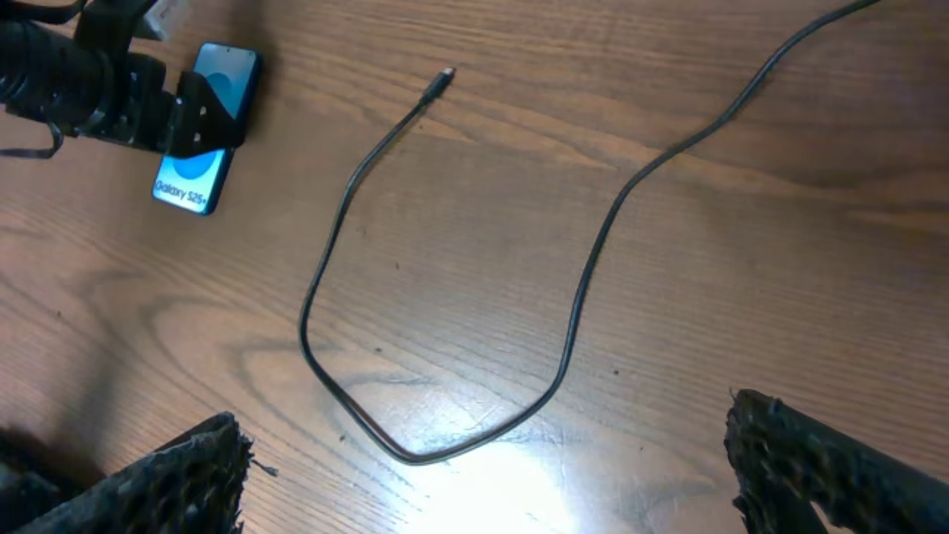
How far ahead of the fingertips, along the gripper's axis, is the phone?
(A) 1.314 m
(B) 0.352 m
(C) 0.680 m

(B) 0.352 m

Say whether the arm needs to shift left or right to align with the phone.
(A) right
(B) left

(B) left

